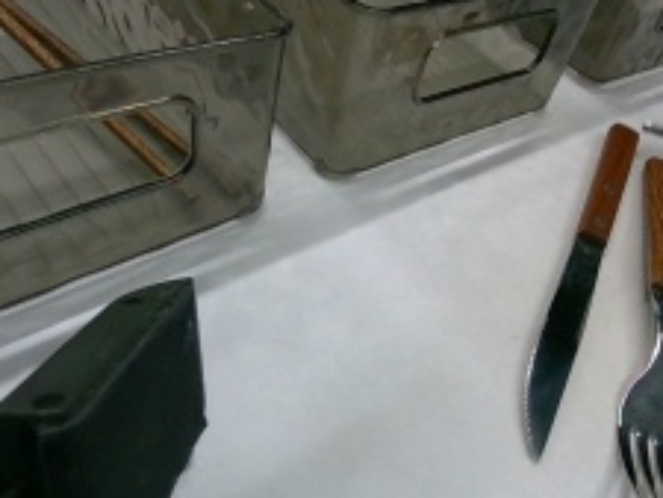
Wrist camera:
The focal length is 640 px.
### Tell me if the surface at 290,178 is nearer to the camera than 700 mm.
Yes.

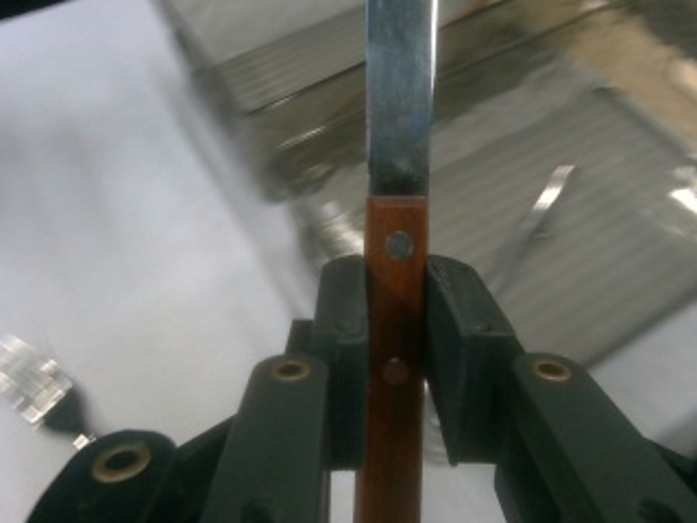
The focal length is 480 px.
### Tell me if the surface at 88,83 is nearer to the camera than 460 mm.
Yes.

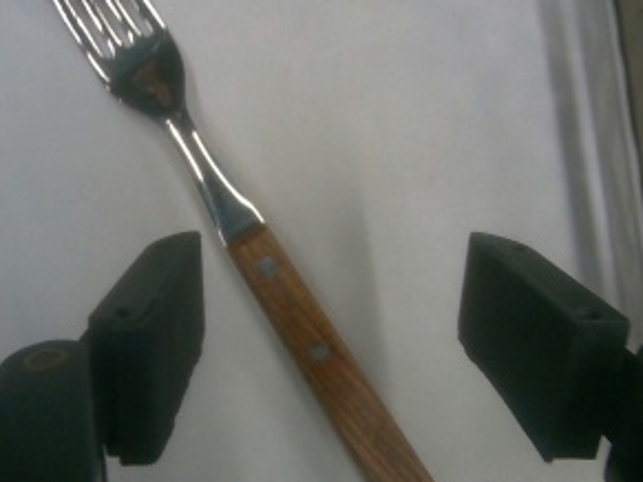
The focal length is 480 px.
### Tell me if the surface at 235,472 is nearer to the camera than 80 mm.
No.

